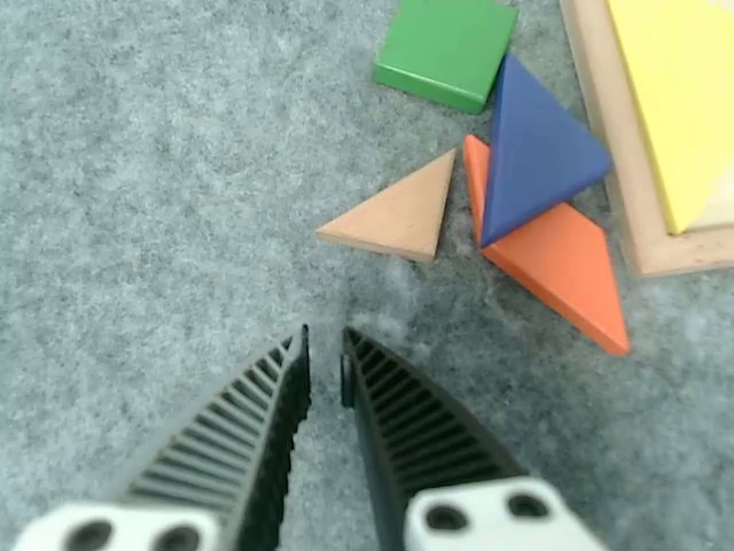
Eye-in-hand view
depth to the spot at pixel [520, 270] (meters):
0.143
depth to the tan wooden triangle @ [396, 215] (meters):
0.147
nearer to lens (the spot at pixel [364, 340] / the dark blue wooden triangle @ [532, 150]):
spot at pixel [364, 340]
distance the spot at pixel [364, 340] to the dark blue wooden triangle @ [532, 150] (meters):
0.072
